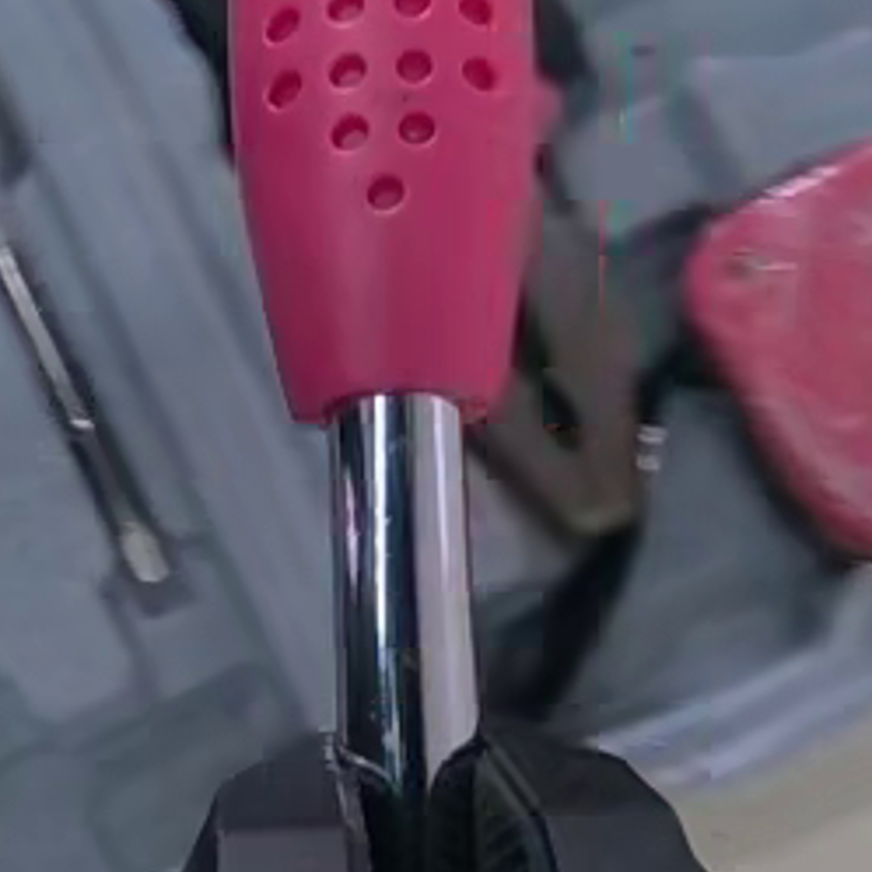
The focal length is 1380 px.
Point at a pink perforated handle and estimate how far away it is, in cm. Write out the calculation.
Location: (383, 26)
Edges: (236, 115), (534, 115)
Span in pixels = 534 - 236 = 298 px
Physical span ≈ 2.1 cm
Distance = focal length * physical span / span in pixels = 1380 * 2.1 / 298 = 9.7 cm
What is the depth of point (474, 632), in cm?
10.0
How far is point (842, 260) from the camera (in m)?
0.180
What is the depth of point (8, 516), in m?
0.184
